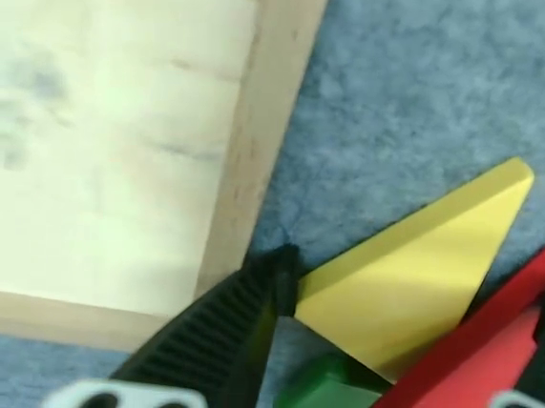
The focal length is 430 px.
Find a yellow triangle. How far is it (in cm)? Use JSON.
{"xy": [395, 293], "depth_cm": 10.7}
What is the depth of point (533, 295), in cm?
10.4
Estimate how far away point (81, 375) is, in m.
0.149
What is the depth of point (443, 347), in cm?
11.2
